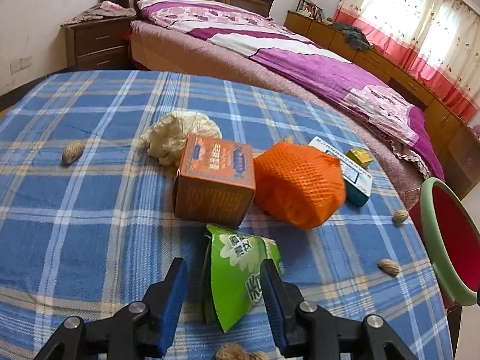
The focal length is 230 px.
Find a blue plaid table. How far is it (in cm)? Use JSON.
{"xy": [45, 220], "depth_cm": 13.0}
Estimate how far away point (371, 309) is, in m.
0.149
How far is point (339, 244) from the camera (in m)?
0.184
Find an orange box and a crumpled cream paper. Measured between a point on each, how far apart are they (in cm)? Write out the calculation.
Orange box: pixel (214, 180), depth ≈ 13.3 cm
Crumpled cream paper: pixel (177, 134), depth ≈ 17.1 cm
Offset across the image ≈ 5.2 cm
Depth offset = 17.1 - 13.3 = 3.8 cm
Total distance = √(offset across the image² + depth offset²) = √(5.2² + 3.8²) = 6.4 cm
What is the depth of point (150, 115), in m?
0.231
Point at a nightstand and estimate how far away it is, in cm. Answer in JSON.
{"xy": [99, 42], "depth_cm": 101.7}
